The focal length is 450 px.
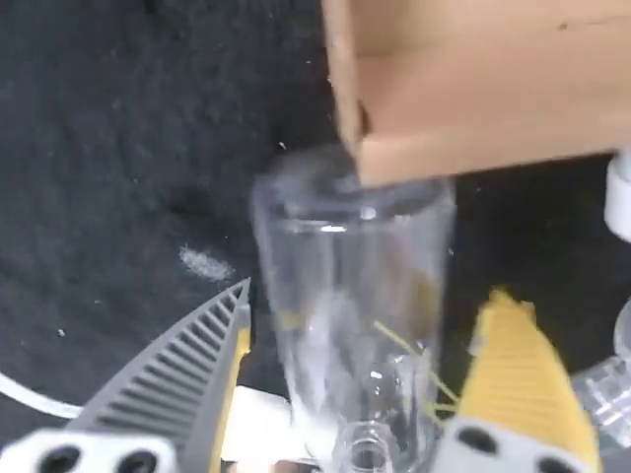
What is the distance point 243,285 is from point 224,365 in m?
0.04

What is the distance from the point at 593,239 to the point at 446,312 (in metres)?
0.05

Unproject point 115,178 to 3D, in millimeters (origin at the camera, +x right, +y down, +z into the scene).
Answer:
(-51, -14, 122)

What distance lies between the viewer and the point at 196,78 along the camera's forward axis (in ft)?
0.36

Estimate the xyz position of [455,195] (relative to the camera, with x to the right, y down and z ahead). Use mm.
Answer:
(43, -10, 127)

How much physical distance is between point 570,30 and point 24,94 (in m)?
0.13

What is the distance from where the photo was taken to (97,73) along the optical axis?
0.357 ft

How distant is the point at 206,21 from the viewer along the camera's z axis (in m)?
0.10

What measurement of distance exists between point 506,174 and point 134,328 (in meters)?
0.12

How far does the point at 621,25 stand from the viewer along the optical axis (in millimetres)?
99

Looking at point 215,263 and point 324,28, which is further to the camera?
point 215,263

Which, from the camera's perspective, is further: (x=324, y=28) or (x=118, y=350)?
(x=118, y=350)

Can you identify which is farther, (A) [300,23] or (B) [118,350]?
(B) [118,350]

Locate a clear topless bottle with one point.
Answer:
(350, 286)

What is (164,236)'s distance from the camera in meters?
0.13

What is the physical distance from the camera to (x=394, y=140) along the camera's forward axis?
0.06 metres

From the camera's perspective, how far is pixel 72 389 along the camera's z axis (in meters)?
0.16

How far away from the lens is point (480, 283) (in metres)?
0.14
